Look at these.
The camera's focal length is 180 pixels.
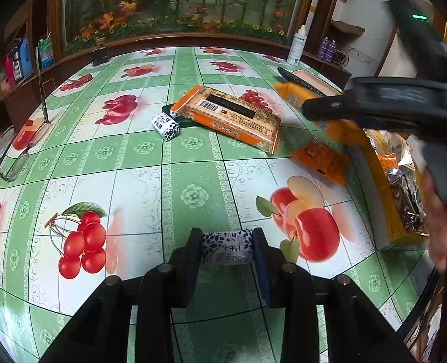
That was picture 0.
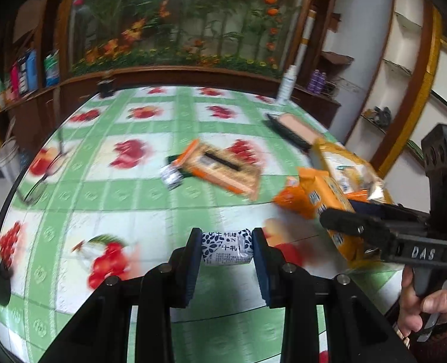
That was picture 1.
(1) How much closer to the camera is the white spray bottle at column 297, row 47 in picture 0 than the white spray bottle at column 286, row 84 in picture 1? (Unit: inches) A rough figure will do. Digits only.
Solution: 5
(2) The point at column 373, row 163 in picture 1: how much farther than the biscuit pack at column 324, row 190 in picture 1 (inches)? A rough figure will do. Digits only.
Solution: 36
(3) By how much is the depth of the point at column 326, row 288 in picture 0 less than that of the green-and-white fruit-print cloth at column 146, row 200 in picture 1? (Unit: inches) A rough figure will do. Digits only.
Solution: 7
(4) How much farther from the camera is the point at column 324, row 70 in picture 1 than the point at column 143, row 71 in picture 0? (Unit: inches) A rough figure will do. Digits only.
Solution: 38
